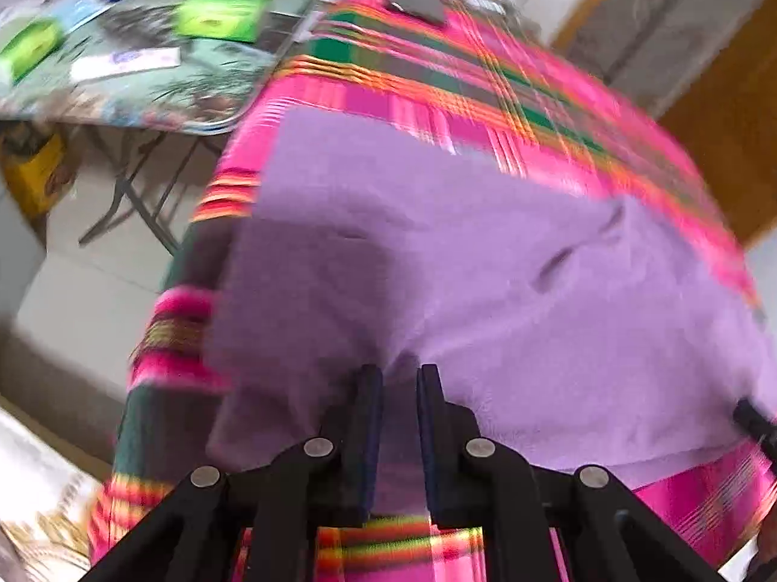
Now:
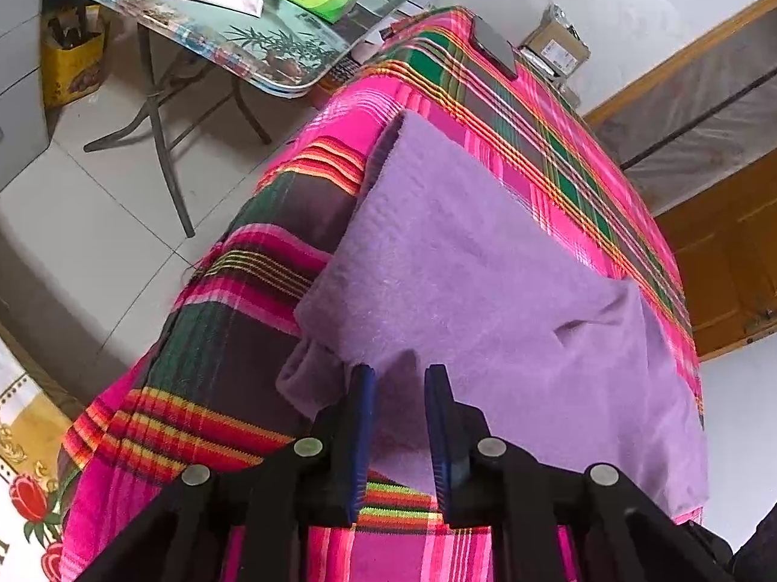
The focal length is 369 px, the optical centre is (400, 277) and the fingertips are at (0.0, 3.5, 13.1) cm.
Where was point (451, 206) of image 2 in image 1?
[366, 187]
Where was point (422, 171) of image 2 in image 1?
[318, 163]
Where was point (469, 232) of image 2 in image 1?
[397, 207]
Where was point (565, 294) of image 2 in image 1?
[545, 231]
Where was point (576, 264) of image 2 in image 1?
[557, 195]
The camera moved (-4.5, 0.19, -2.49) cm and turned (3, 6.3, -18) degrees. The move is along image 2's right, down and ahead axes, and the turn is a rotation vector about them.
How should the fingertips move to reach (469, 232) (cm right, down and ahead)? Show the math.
Same point in image 1: (397, 207)
Lens distortion: small
With the camera's turn undone = (397, 207) rotated by (-3, -6.3, 18) degrees = (376, 222)
Shift in x = 376 − 469 = -93 px
Pixels from centre = 376 − 400 = -24 px
Depth = (focal length × move right − pixels from centre × move ahead) ÷ shift = (369 × (-4.5) − (-24) × (-2.49)) ÷ (-93) = (-1660.5 − 59.76) ÷ (-93) = -1720.26 ÷ (-93) = 18.5 cm
Right of the camera = (x − centre x) × depth ÷ focal length = (469 − 400) × 18.5 ÷ 369 = 3.5 cm
Down from the camera = (y − centre y) × depth ÷ focal length = (232 − 277) × 18.5 ÷ 369 = -2.3 cm
Offset = (right, down, depth) − fingertips = (3.5, -2.3, 18.5) − (0.0, 3.5, 13.1) = (3.5, -5.8, 5.4) cm
Would closing now pinch that exact spot? no
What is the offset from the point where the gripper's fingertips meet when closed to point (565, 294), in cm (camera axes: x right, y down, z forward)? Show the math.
Same point in image 1: (545, 231)
Lens distortion: small
With the camera's turn undone = (545, 231) rotated by (-3, -6.3, 18) degrees = (504, 291)
Shift in x = 504 − 565 = -61 px
Pixels from centre = 504 − 400 = 104 px
Depth = (focal length × move right − pixels from centre × move ahead) ÷ shift = (369 × (-4.5) − 104 × (-2.49)) ÷ (-61) = (-1660.5 − (-258.96)) ÷ (-61) = -1401.54 ÷ (-61) = 23.0 cm
Right of the camera ≈ 11.1 cm
Down from the camera ≈ 1.1 cm
Offset = (right, down, depth) − fingertips = (11.1, 1.1, 23.0) − (0.0, 3.5, 13.1) = (11.1, -2.4, 9.9) cm
Would closing now pinch that exact spot? no
